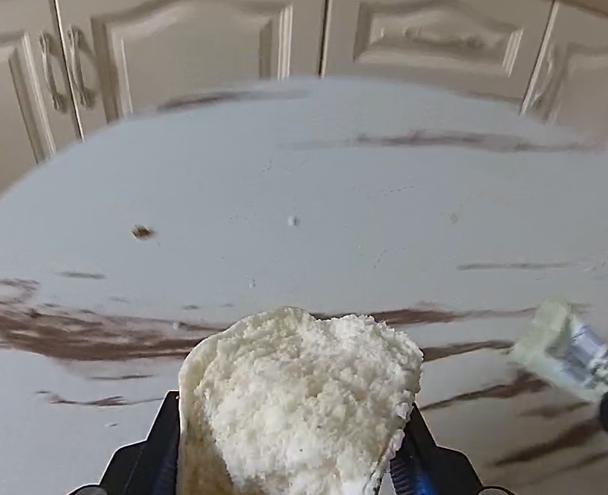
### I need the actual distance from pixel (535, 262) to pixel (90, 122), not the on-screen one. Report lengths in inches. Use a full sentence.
As the crow flies, pixel (535, 262) to pixel (90, 122) is 26.4in.

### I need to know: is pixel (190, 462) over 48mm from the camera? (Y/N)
Y.

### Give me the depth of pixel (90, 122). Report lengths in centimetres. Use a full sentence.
From the viewpoint of this photo, pixel (90, 122) is 67.6cm away.

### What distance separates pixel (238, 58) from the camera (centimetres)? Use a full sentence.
Pixel (238, 58) is at a depth of 64.8cm.

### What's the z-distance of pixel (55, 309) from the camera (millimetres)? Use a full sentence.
Pixel (55, 309) lies at roughly 168mm from the camera.

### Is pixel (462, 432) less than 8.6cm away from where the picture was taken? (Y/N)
N.

